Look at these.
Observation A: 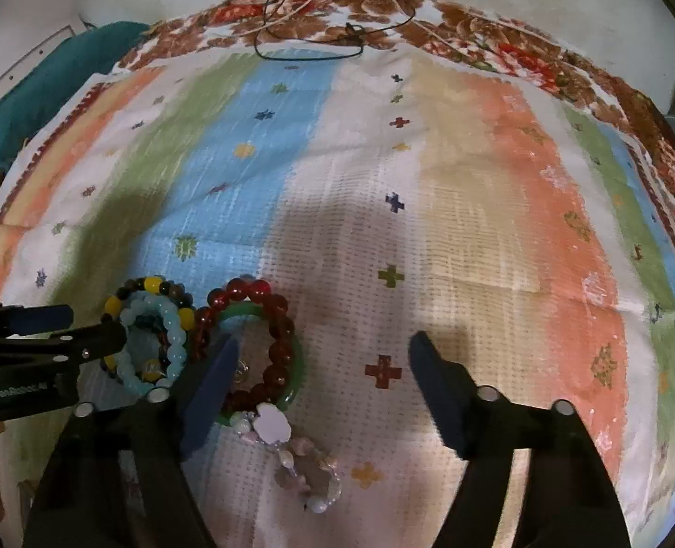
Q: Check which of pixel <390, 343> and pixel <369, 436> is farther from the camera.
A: Pixel <390, 343>.
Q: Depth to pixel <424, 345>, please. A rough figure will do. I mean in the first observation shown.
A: 4 inches.
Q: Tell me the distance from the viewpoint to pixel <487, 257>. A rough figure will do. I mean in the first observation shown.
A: 7 inches.
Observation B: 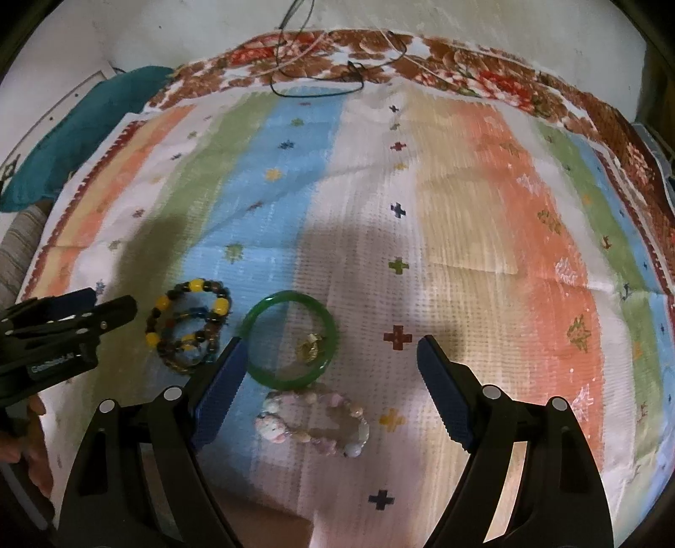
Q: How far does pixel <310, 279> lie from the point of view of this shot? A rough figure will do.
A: 8 inches.
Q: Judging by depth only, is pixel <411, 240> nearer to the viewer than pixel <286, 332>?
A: No.
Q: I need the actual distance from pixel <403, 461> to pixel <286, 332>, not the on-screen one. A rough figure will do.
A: 5 inches.
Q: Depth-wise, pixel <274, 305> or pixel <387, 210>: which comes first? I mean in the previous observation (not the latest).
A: Pixel <274, 305>.
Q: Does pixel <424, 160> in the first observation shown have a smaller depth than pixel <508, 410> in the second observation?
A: No.
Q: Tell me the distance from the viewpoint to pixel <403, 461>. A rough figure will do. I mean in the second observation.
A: 5 inches.
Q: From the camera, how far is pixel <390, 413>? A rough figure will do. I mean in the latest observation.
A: 6 inches.
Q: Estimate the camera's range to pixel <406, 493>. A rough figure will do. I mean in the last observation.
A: 5 inches.
